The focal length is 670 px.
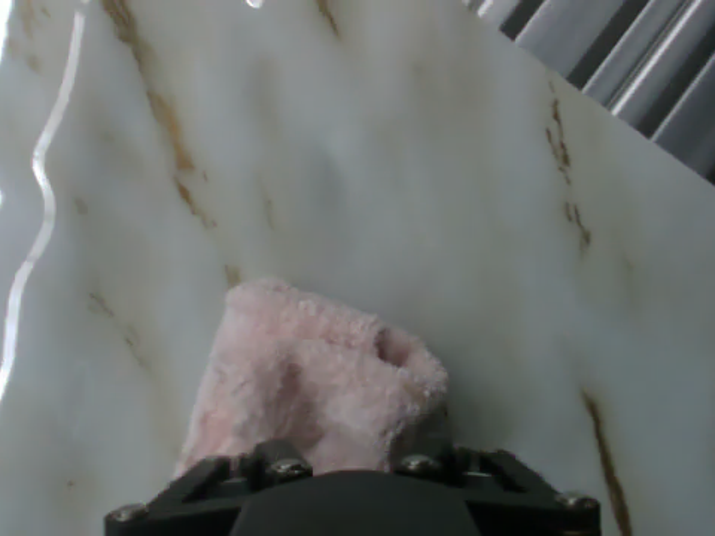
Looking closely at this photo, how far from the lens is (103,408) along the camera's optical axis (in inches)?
12.29

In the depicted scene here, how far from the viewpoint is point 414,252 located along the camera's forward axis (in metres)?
0.313

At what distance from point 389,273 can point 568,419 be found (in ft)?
0.351

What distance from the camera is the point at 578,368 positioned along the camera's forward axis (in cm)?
31.3

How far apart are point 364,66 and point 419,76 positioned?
26 millimetres

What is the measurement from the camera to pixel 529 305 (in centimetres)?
31.3

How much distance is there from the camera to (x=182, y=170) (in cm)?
31.3

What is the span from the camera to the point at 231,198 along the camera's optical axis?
1.027ft

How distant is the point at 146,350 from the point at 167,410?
0.029 m

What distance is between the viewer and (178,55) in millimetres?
314

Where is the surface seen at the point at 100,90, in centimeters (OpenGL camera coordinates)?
(-11.9, 8.2, -31.3)

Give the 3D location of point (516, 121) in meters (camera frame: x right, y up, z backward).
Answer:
(0.074, 0.069, -0.314)

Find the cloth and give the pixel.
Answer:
(309, 378)

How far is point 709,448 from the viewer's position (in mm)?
312

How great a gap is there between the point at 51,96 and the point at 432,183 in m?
0.181
